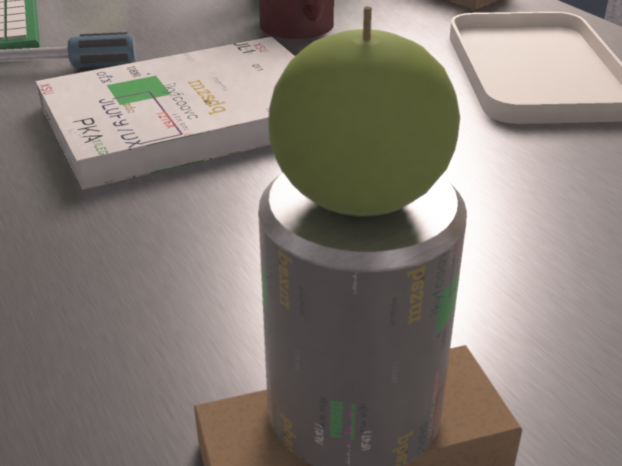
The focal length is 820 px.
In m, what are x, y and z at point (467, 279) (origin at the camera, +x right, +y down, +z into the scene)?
(0.089, 0.026, 0.468)

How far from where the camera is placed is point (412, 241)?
26.7 cm

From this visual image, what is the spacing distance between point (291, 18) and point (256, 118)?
0.20 meters

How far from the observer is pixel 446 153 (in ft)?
0.84

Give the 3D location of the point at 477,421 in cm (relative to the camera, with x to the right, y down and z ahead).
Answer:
(7.1, 8.0, 34.8)

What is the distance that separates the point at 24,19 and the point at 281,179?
21.70 inches

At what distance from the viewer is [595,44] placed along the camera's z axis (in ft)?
2.37

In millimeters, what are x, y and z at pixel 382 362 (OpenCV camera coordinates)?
(25, 45, 286)

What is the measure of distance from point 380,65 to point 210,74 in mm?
415

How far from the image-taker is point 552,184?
0.55 metres

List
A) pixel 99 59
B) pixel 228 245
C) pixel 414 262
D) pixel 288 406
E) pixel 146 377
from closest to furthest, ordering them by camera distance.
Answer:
pixel 414 262
pixel 288 406
pixel 146 377
pixel 228 245
pixel 99 59

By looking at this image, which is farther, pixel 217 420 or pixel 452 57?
pixel 452 57

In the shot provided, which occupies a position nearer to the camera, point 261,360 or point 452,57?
point 261,360

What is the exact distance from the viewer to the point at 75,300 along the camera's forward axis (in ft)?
1.49

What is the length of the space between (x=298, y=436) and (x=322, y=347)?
5.3 centimetres

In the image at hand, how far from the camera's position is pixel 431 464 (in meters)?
0.34

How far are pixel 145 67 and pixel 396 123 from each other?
1.477ft

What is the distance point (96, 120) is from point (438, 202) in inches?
14.12

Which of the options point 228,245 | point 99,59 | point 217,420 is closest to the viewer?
point 217,420

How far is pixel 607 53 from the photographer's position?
69.6cm

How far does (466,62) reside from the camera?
693mm

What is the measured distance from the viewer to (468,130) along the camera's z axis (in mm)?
613

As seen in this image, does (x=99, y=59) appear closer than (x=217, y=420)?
No
